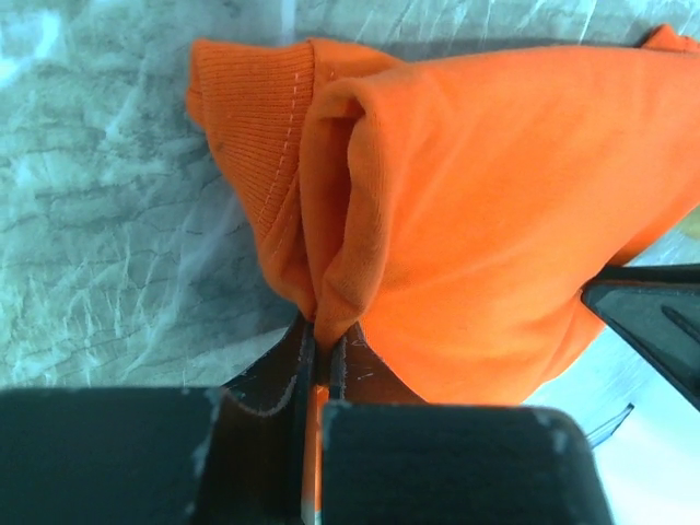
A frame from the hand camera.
Q1. Compared with the spot at pixel column 653, row 286, is the spot at pixel column 638, row 433 farther from the camera? True or false?
A1. true

Q2. What is the Euclidean distance between the spot at pixel column 48, row 261 and the spot at pixel column 653, row 286? Answer in cm. Round it.
A2. About 24 cm.

Q3. From the camera's point of view, is the spot at pixel column 280, row 315 or the spot at pixel column 48, row 261 farther away?
A3. That's the spot at pixel column 280, row 315.

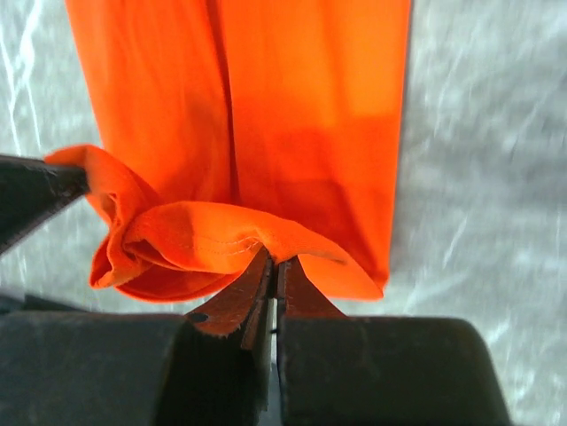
Q4. Compared with the spot at pixel column 76, row 162, is the spot at pixel column 533, row 338 farther from the camera? True or false?
A4. true

Q5. What is the Euclidean distance between the spot at pixel column 386, row 157 and the spot at pixel column 175, row 95? Answer in cm. Round it.
A5. About 14 cm.

Q6. From the camera's point of view, is the spot at pixel column 509, row 368 or the spot at pixel column 386, row 157 farther away?
A6. That's the spot at pixel column 509, row 368.

